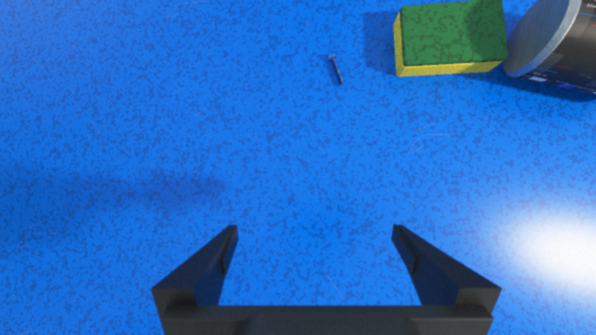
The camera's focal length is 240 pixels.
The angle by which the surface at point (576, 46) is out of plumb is 45 degrees.
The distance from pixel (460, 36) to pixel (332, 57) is 4.7 inches.
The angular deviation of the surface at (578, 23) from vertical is 66 degrees.
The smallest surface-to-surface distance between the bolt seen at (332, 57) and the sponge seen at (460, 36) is 2.2 inches.
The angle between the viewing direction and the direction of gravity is 7 degrees.
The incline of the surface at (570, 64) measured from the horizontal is 66 degrees.
